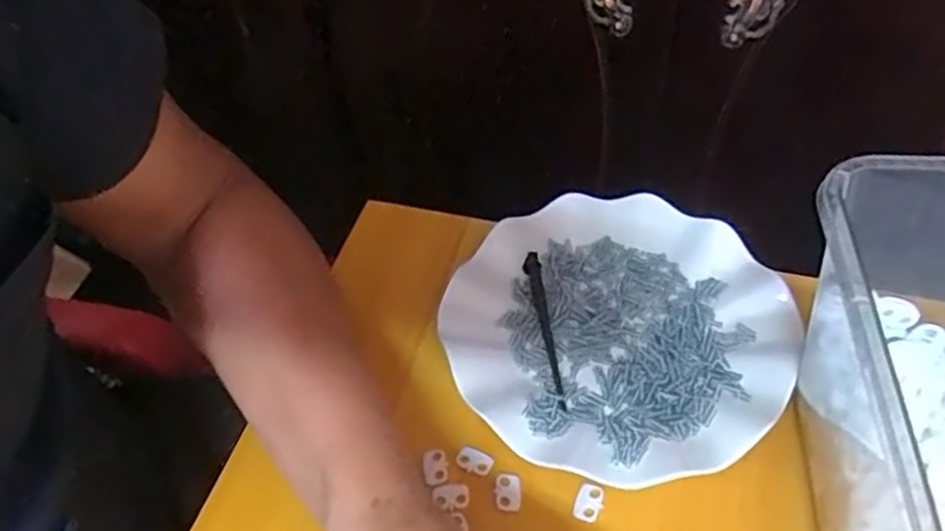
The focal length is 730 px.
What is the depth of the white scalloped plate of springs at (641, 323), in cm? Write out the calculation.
Edge pixels: (438, 337), (802, 337)
Actual size ≈ 20.4 cm
Size in the image = 802 − 438 = 364 px
Depth = focal length × actual size / size in the image = 730 × 20.4 / 364 = 40.9 cm
